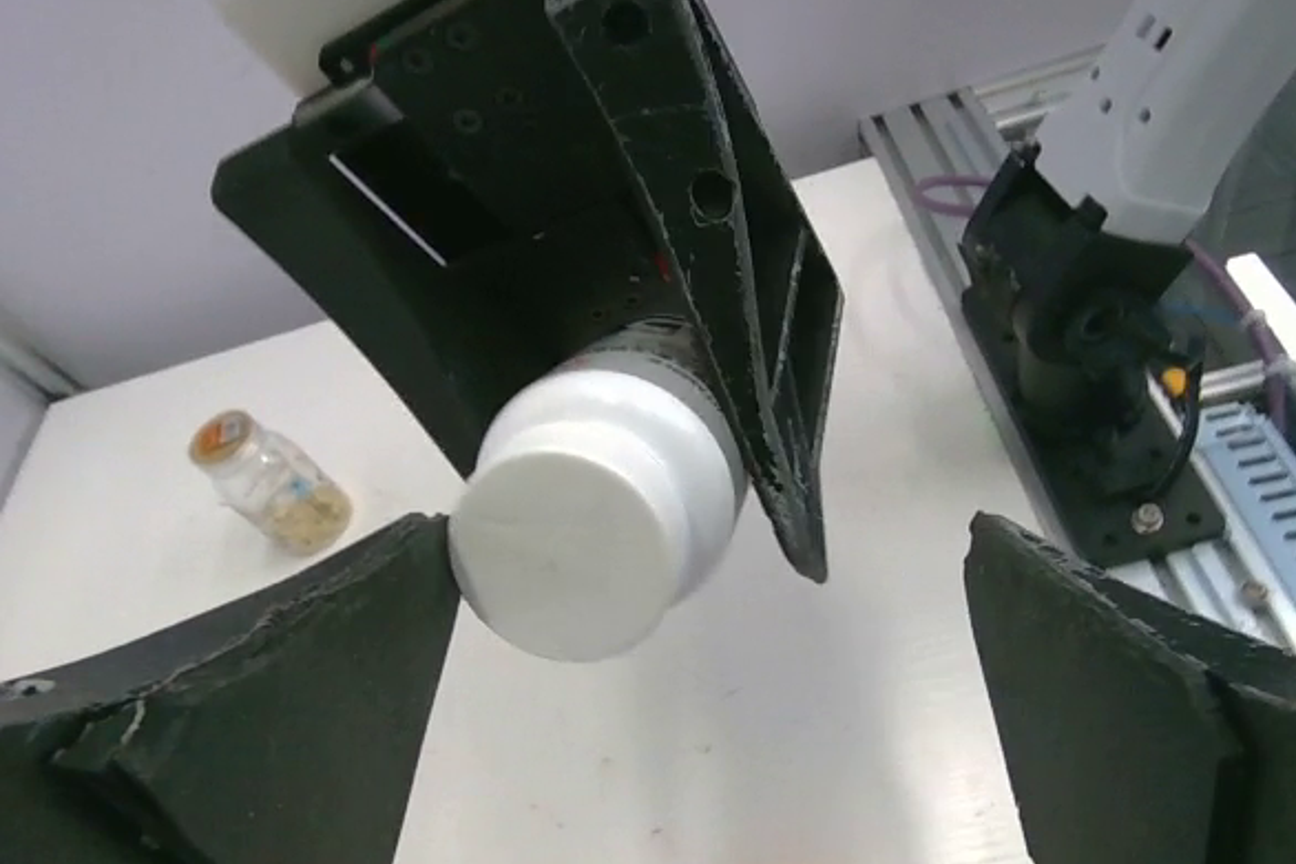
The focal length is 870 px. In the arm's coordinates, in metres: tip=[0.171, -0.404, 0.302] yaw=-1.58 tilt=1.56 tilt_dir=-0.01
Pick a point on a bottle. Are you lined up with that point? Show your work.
Bottle: pixel (598, 511)
Going straight down, the gripper lands at: (709, 537)
Offset right in the image ≈ -0.015 m
Offset up in the image ≈ -0.002 m
Image right, in the arm's axes = (cos(yaw), sin(yaw)) = (cos(-1.58), sin(-1.58)) = (-0.009, -1.000)
Image up, in the arm's axes = (-sin(yaw), cos(yaw)) = (1.000, -0.009)
Move = offset right × image right + offset up × image up = -0.015 × (-0.009, -1.000) + (-0.002) × (1.000, -0.009) = (-0.002, 0.015) m
New position = tip + move = (0.171, -0.404) + (-0.002, 0.015) = (0.169, -0.389) m
Length of the move = √((-0.002)² + 0.015²) = 0.015 m
Lined up (within 0.02 m)? 0.015 < 0.02, so yes
